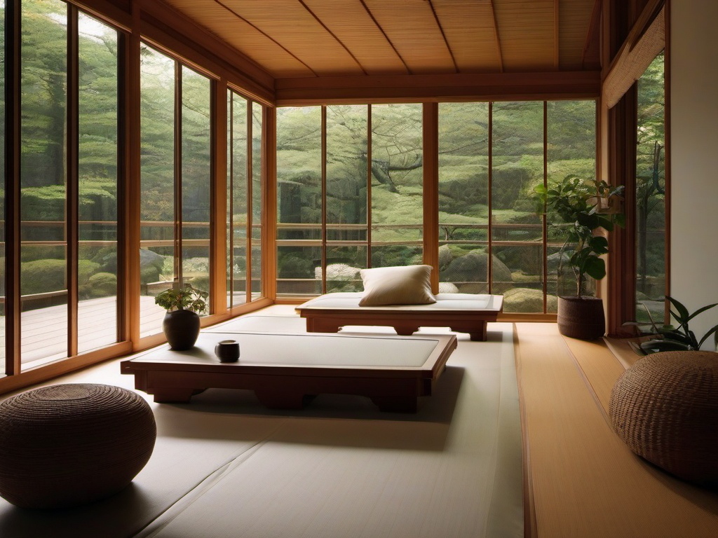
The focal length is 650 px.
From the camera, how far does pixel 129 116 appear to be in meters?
4.71

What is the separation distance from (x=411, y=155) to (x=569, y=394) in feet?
13.9

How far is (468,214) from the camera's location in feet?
23.8

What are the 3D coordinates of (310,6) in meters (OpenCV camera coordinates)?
(-0.38, -2.10, 5.21)

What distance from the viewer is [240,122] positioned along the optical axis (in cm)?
691

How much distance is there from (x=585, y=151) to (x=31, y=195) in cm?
540

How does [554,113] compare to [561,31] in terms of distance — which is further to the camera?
[554,113]

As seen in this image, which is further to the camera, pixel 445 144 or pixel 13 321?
pixel 445 144

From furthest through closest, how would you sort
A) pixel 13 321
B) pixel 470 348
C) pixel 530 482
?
pixel 470 348, pixel 13 321, pixel 530 482

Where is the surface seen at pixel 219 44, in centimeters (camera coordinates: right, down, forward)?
(-132, -213, 616)

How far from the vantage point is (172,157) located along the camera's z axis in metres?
5.42

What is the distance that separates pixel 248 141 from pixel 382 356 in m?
4.30

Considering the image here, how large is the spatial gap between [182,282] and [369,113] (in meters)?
3.14

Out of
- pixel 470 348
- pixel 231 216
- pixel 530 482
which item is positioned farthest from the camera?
pixel 231 216

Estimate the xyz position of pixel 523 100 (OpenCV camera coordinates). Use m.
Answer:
(1.79, -1.83, 7.06)

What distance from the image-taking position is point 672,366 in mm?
2443

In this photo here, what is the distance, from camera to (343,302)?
6141mm

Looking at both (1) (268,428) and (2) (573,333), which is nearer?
(1) (268,428)

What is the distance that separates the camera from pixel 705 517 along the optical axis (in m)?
2.06

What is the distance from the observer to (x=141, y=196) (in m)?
4.98

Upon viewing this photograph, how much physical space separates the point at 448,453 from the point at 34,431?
1529mm

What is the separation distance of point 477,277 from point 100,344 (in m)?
4.18

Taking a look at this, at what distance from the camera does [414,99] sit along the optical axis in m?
7.31
